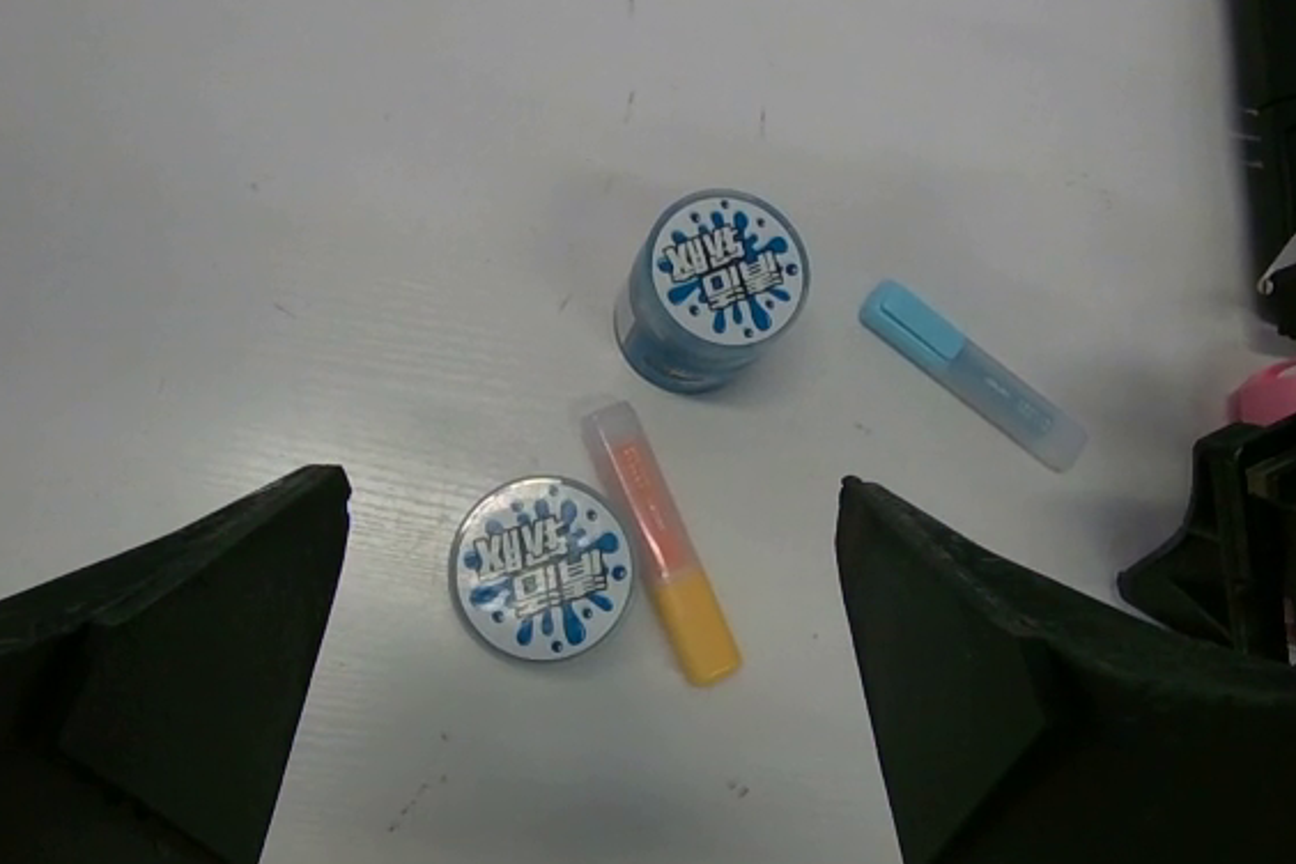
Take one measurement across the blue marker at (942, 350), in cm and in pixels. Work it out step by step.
Physical span ≈ 12.1 cm
Endpoints: (870, 294), (1077, 454)
Span in the image = √((1077 − 870)² + (454 − 294)²) = 262 px
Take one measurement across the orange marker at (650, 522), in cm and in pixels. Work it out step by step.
Physical span ≈ 11.7 cm
Endpoints: (602, 409), (718, 679)
Span in the image = √((718 − 602)² + (679 − 409)²) = 294 px
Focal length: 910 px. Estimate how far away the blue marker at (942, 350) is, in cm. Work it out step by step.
Depth = focal length × physical span / span in the image = 910 × 12.1 / 262 = 42.0 cm
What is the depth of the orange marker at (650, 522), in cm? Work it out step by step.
Depth = focal length × physical span / span in the image = 910 × 11.7 / 294 = 36.2 cm
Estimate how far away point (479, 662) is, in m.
0.353
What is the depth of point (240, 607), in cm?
11.0
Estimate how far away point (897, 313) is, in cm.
40.1
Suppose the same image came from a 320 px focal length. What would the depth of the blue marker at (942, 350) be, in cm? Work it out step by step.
Depth = focal length × physical span / span in the image = 320 × 12.1 / 262 = 14.8 cm
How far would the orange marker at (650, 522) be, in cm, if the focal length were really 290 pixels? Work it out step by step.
Depth = focal length × physical span / span in the image = 290 × 11.7 / 294 = 11.5 cm
